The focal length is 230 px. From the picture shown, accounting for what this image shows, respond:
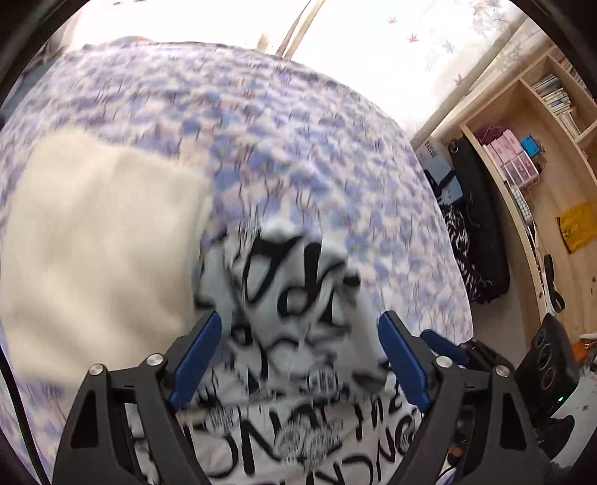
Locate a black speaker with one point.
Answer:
(552, 358)

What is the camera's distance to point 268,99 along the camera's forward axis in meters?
0.470

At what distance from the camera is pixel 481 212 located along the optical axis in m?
0.786

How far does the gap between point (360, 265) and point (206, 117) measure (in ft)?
1.326

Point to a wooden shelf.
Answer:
[559,171]

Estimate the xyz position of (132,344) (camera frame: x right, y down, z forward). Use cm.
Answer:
(-14.7, 8.3, 15.5)

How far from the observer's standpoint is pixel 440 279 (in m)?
0.508

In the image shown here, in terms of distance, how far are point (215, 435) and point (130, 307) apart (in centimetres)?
19.6

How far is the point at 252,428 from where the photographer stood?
0.234m

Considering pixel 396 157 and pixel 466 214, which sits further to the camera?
pixel 466 214

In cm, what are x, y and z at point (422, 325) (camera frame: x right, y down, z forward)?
(27.4, 16.0, 43.1)

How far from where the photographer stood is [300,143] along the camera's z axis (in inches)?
17.60

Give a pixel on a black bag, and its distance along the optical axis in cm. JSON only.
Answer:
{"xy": [481, 231], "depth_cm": 79.3}

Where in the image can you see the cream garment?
[93,243]

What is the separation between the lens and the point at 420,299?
452 mm

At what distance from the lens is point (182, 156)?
12.39 inches

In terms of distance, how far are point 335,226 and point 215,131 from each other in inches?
11.02

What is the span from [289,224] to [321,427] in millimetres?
324

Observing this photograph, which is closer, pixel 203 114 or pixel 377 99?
pixel 203 114

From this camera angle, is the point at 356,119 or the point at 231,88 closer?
the point at 231,88

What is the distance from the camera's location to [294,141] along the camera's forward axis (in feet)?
1.437
